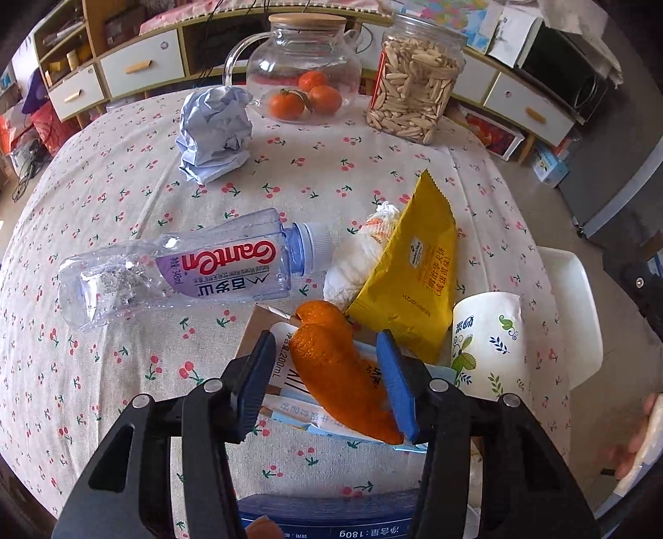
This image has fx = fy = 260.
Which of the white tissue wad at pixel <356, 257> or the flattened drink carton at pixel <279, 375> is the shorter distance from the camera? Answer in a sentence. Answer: Comparing the white tissue wad at pixel <356, 257> with the flattened drink carton at pixel <279, 375>, the nearer to the camera is the flattened drink carton.
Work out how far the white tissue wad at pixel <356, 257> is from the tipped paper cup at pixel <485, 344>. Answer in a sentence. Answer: Measured in 3D, the distance from the white tissue wad at pixel <356, 257> to the tipped paper cup at pixel <485, 344> is 9.3 cm.
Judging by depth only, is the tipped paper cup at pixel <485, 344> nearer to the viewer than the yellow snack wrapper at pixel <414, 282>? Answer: Yes
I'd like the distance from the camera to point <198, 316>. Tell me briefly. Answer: The camera is separated from point <198, 316> by 15.5 cm.
